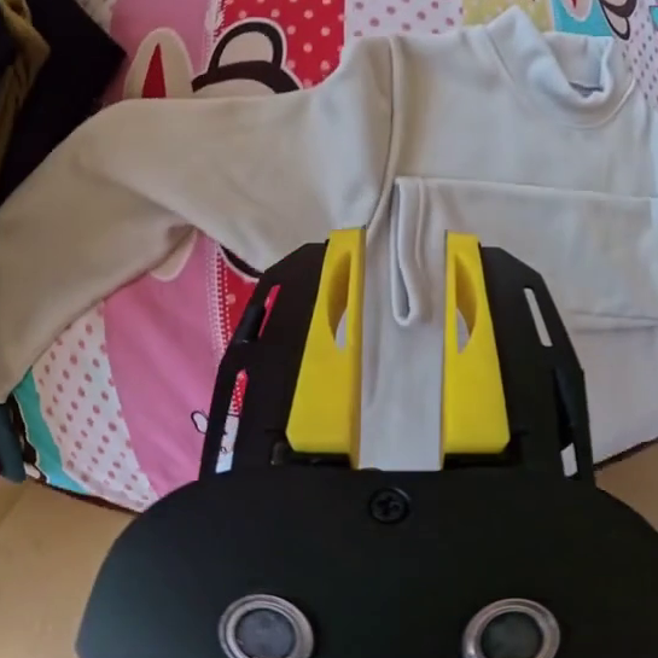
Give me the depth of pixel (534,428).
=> 6.3 centimeters
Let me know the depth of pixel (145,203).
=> 22.3 centimeters
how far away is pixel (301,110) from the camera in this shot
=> 20.1 centimeters
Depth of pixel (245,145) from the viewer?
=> 21.0 centimeters
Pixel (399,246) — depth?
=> 22.0 centimeters
